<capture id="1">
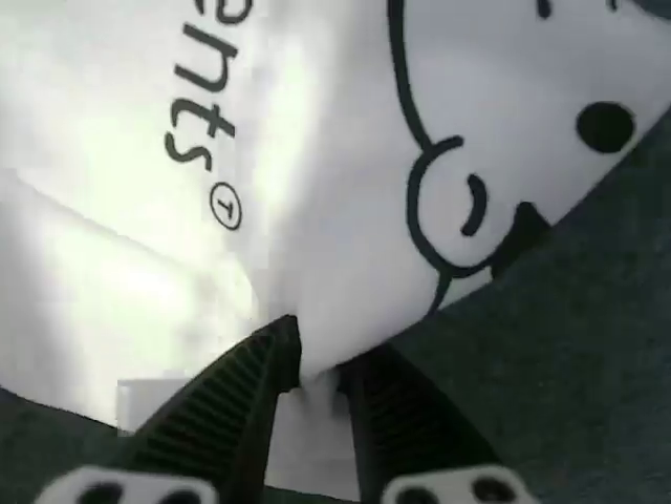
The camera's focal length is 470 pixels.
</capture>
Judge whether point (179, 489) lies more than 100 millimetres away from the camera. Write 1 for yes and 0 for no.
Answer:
0
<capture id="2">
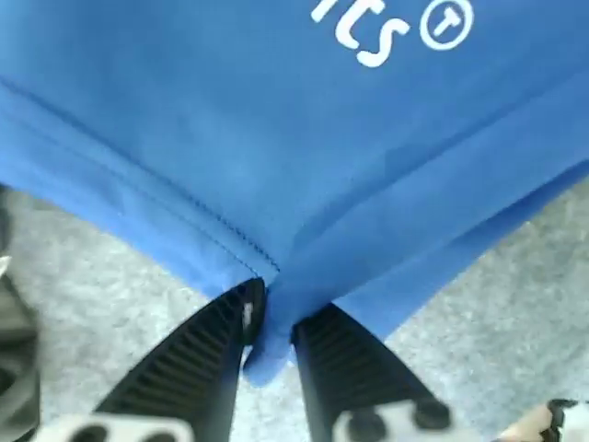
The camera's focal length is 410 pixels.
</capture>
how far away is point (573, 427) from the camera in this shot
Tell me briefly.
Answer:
196 millimetres.
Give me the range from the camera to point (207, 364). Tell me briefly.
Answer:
It's 95 millimetres away.
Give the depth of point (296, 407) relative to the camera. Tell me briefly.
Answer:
The depth is 180 millimetres.
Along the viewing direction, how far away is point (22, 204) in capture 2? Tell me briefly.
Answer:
Point (22, 204) in capture 2 sits about 127 millimetres away.
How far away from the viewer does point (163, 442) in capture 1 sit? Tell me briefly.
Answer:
It's 104 millimetres away.
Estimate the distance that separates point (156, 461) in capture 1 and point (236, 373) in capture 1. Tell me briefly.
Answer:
I get 33 millimetres.
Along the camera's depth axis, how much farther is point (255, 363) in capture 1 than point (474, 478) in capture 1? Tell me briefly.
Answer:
Approximately 43 millimetres.
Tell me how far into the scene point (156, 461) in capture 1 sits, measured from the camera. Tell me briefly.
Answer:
Roughly 99 millimetres from the viewpoint.
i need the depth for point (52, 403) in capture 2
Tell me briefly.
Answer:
I'd estimate 166 millimetres.
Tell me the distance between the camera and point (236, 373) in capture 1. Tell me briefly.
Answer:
Approximately 129 millimetres.
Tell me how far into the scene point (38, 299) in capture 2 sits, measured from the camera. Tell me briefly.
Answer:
142 millimetres or so.
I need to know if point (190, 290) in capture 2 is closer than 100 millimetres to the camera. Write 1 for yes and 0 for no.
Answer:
0
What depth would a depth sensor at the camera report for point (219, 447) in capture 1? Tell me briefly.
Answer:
It's roughly 105 millimetres from the lens.
